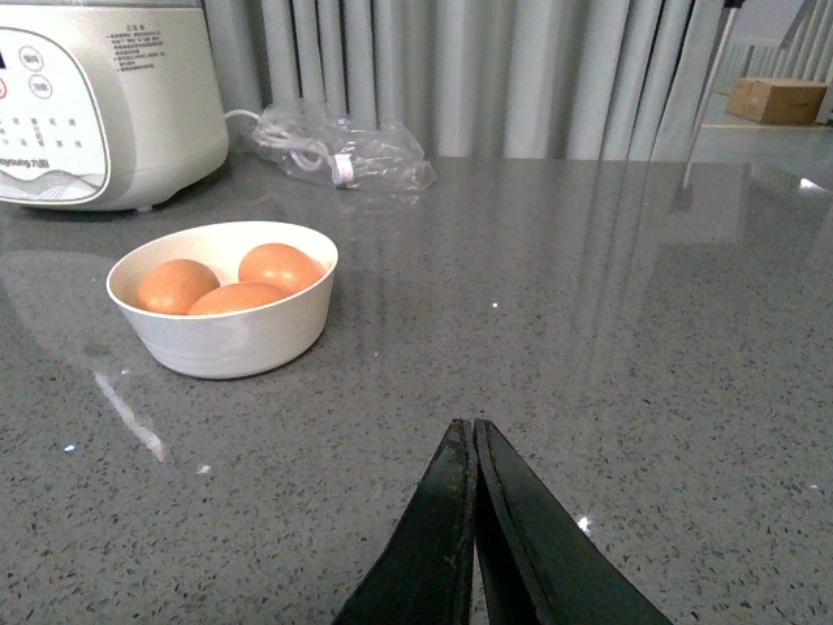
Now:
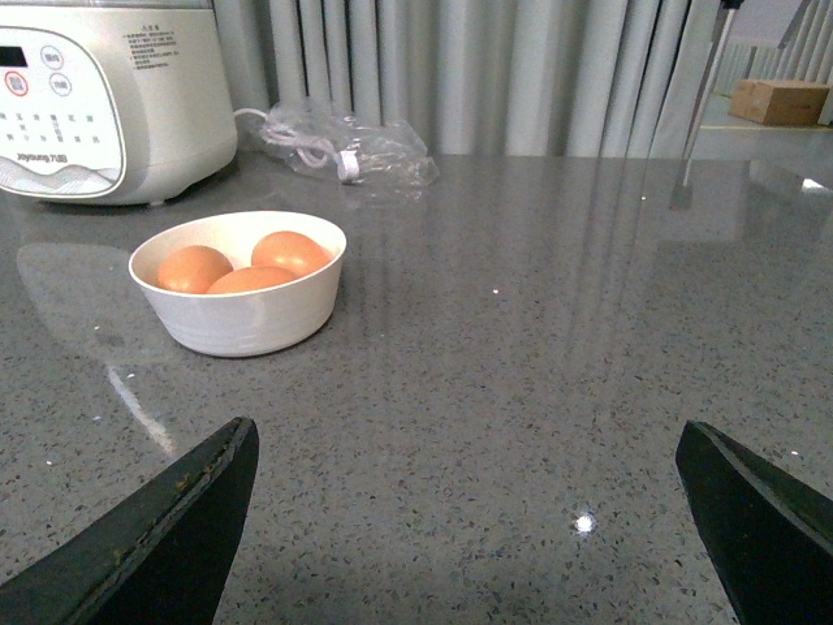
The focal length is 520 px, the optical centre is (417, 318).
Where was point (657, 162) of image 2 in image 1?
[659, 165]
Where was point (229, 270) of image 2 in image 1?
[215, 285]
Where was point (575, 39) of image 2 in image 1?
[576, 39]
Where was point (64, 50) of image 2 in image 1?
[44, 51]
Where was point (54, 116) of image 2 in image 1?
[34, 120]
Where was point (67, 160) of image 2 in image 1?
[48, 166]
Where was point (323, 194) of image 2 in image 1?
[317, 199]
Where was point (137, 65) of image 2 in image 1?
[121, 67]
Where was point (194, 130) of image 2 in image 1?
[182, 134]
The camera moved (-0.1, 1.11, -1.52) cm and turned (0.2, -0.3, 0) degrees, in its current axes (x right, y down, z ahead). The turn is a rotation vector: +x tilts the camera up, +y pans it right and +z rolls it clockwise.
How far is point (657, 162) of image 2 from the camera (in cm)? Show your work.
In image 1: (659, 165)
Lens distortion: small
Corrected for the turn = (659, 165) rotated by (-0.2, 0.3, 0) degrees = (662, 167)
Parallax in x = 662 - 657 = 5 px, too small to triangulate
Depth by eye ≈ 65.9 cm
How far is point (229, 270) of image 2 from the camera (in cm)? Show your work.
In image 1: (215, 285)
Lens distortion: small
Corrected for the turn = (215, 285) rotated by (-0.2, 0.3, 0) degrees = (218, 287)
Parallax in y = 287 - 270 = 17 px
Pixels from centre = 287 - 318 = -31 px
Depth = (focal length × move down - pixels from centre × move ahead) / parallax = (520 × 1.11 - (-31) × (-1.52)) / 17 = (577.2 - 47.12) / 17 = 530.08 / 17 = 31.2 cm
